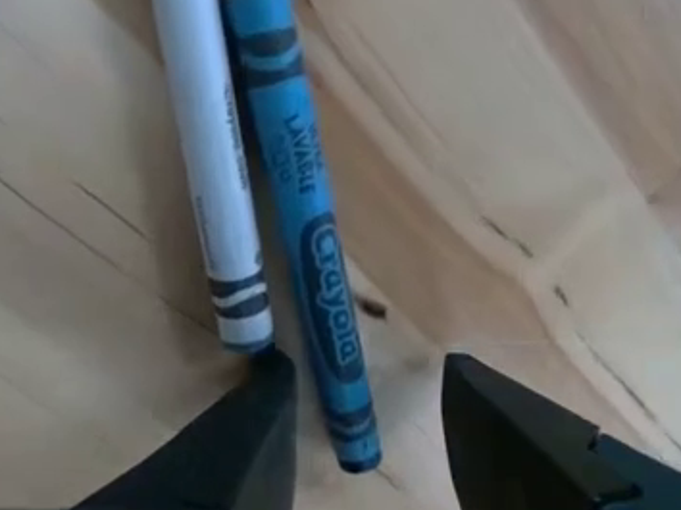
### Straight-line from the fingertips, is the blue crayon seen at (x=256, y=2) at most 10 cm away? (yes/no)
yes

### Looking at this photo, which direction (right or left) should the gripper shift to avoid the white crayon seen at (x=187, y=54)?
right

